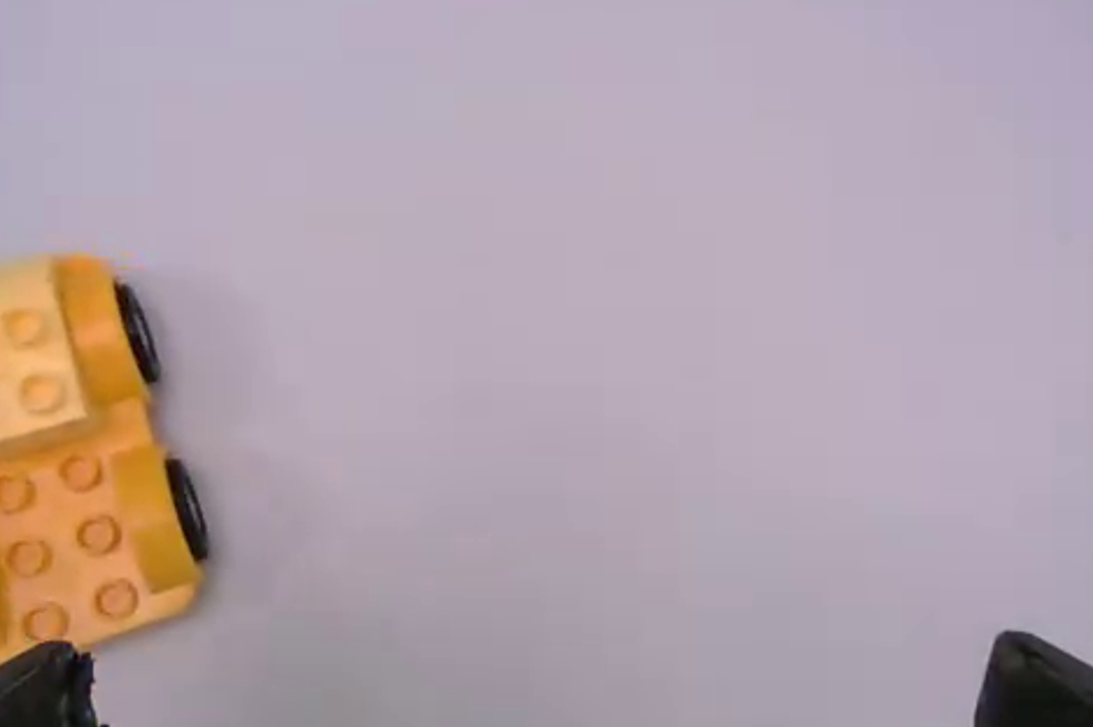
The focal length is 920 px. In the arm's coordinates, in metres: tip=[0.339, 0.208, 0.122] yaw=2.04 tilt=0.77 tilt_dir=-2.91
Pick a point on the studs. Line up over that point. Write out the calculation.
Studs: at (24, 325)
Spot straight below the gripper: (407, 653)
Error right in the image ≈ -0.092 m
Error up in the image ≈ 0.073 m
Image right, in the arm's axes = (cos(yaw), sin(yaw)) = (cos(2.04), sin(2.04)) = (-0.452, 0.892)
Image up, in the arm's axes = (-sin(yaw), cos(yaw)) = (-0.892, -0.452)
Move = error right * image right + error up * image up = -0.092 * (-0.452, 0.892) + 0.073 * (-0.892, -0.452) = (-0.024, -0.115) m
Target = tip + move = (0.339, 0.208) + (-0.024, -0.115) = (0.315, 0.093) m
Distance to move = sqrt((-0.024)^2 + (-0.115)^2) = 0.117 m
Already lined up (within 0.02 m)? 0.117 >= 0.02, so no
